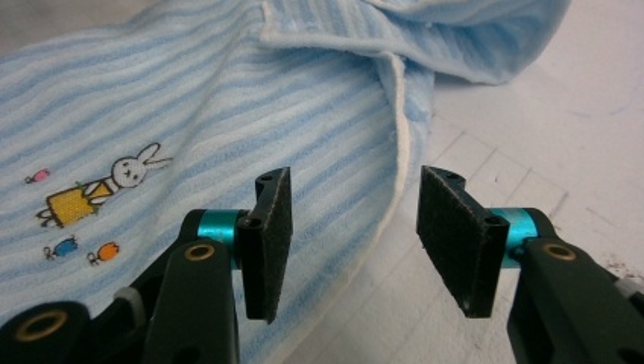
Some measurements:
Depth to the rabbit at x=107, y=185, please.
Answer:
15.9 cm.
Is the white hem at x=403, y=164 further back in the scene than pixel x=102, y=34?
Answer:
No
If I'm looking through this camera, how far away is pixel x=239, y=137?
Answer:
Somewhere near 17.8 cm.
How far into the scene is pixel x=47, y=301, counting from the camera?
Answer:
The camera is 12.8 cm from pixel x=47, y=301.
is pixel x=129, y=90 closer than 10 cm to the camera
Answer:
No
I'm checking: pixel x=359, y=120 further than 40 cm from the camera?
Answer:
No
